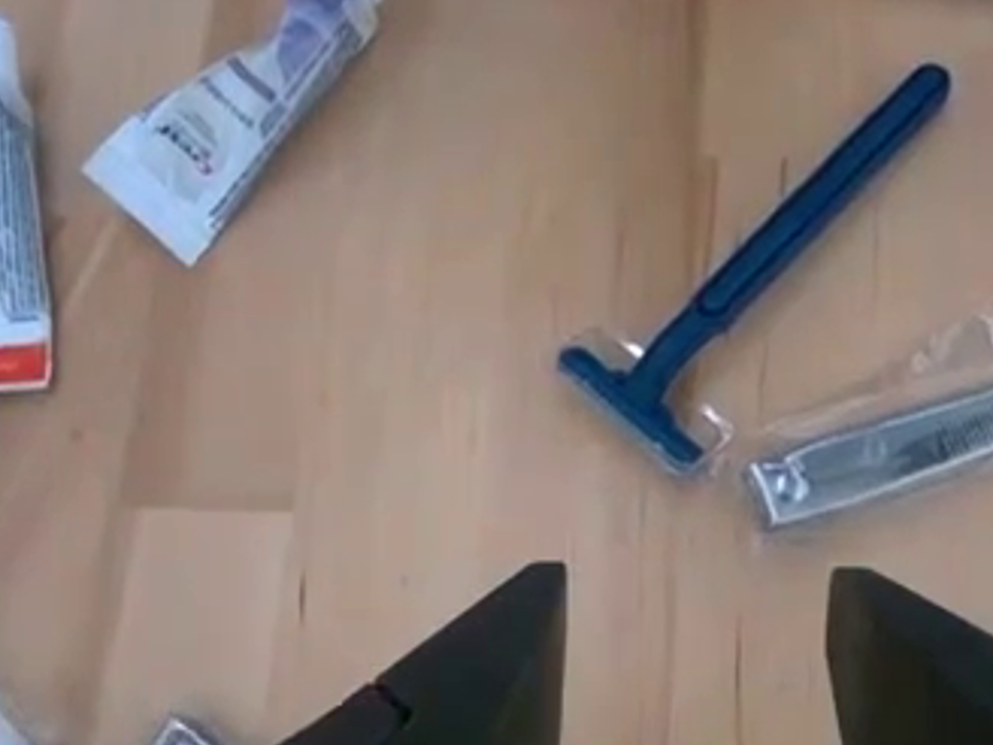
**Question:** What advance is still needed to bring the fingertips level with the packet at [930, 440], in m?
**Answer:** 0.097 m.

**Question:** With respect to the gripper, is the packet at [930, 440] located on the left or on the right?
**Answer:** Right.

